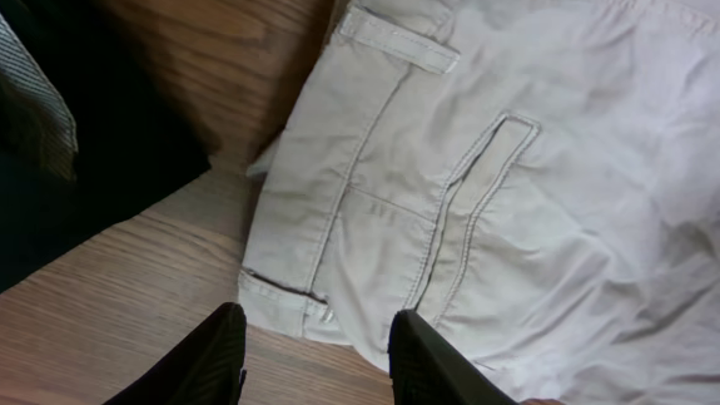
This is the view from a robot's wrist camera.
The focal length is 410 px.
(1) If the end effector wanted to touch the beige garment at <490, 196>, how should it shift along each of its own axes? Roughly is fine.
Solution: 0.09 m to the right, 0.03 m down, 0.12 m forward
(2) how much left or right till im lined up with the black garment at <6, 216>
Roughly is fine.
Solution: 0.14 m to the left
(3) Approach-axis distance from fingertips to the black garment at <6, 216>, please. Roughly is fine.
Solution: 0.08 m
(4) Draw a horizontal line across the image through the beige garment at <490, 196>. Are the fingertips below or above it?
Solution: below
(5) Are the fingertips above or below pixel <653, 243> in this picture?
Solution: below
